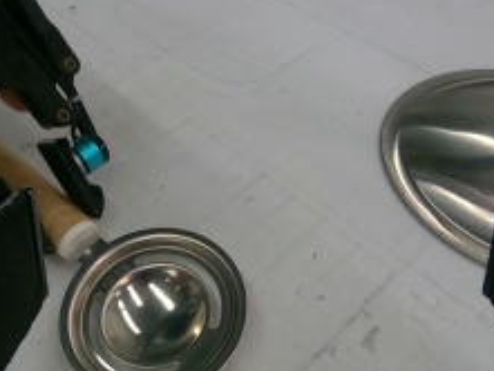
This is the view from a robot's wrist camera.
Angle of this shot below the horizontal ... 50 deg
